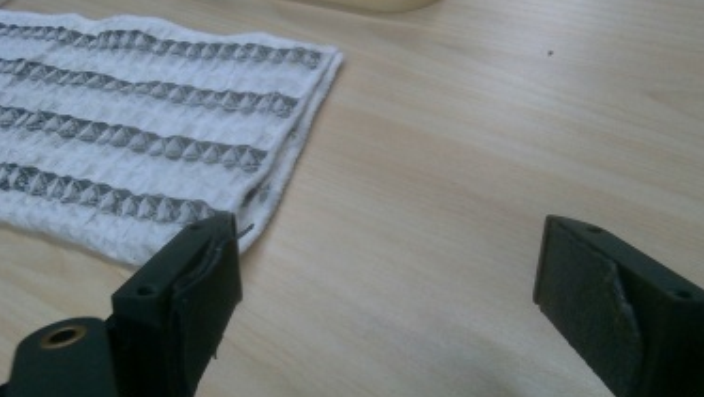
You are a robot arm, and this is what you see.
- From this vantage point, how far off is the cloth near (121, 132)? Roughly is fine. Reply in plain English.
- About 19 centimetres.
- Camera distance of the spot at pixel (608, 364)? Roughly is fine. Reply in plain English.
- Looks like 7 centimetres.
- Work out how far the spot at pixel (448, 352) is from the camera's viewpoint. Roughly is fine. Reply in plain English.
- I'd estimate 13 centimetres.
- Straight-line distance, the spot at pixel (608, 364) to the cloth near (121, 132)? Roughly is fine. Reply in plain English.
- Estimated: 21 centimetres.
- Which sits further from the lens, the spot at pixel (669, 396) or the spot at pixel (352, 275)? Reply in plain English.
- The spot at pixel (352, 275) is more distant.
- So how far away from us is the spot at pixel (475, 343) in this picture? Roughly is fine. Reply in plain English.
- Its depth is about 13 centimetres.
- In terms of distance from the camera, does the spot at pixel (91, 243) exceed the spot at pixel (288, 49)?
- No
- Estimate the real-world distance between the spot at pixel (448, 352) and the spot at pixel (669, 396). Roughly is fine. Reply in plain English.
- Around 7 centimetres, point to point.
